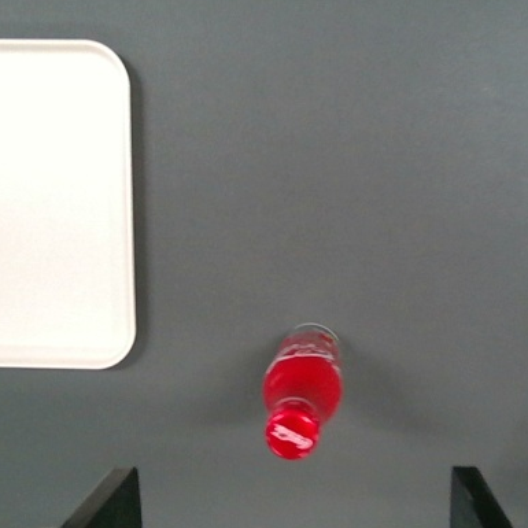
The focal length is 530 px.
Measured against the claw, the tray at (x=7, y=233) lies left.
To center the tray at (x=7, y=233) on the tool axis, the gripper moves 25 centimetres to the left and 7 centimetres up.
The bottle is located 16 centimetres from the end effector's fingertips.
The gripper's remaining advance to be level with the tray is 29 centimetres.
